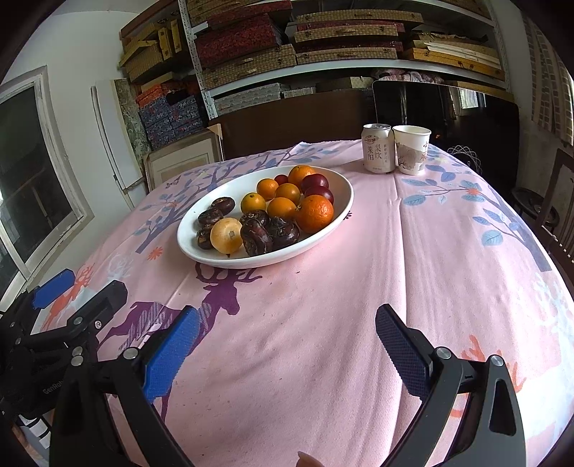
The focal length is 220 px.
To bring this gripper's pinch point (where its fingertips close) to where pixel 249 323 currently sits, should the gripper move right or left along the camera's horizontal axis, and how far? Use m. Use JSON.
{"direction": "left", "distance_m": 0.037}

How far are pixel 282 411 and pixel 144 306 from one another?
8.37 inches

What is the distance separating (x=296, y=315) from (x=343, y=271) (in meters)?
0.07

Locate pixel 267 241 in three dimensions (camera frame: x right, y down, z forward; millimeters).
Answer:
(-21, -3, 222)

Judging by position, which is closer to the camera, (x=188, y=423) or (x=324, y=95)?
(x=188, y=423)

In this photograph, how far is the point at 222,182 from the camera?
50.4cm

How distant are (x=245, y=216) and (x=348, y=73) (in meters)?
1.19

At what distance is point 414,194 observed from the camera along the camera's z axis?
0.955 feet

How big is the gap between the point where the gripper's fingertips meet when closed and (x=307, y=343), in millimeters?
59

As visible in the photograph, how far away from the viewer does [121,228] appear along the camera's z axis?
44.0 cm

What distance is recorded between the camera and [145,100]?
1.08 m

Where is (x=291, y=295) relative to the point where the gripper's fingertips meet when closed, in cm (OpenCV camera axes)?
(0.2, 1.2, 8.0)

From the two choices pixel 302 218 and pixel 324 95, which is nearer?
pixel 302 218

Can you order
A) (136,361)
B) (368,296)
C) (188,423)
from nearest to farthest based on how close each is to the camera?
(136,361)
(188,423)
(368,296)

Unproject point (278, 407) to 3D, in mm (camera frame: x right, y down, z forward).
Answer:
(-7, 116, 127)

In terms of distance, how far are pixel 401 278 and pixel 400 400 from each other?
0.378 ft

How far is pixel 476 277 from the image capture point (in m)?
0.16

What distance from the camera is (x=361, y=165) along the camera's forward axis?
416 millimetres

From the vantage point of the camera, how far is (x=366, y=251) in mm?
232

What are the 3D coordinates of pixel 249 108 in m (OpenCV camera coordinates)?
(-0.214, -0.747, 1.032)

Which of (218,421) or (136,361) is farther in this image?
(218,421)

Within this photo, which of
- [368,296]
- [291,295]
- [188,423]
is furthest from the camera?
[291,295]

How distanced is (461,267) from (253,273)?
22.5 centimetres

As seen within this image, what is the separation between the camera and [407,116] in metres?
0.82

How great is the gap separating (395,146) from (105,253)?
0.64m

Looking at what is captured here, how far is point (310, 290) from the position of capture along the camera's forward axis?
8.27 inches

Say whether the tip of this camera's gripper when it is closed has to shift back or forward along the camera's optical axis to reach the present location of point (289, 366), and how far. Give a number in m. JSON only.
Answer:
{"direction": "forward", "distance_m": 0.025}
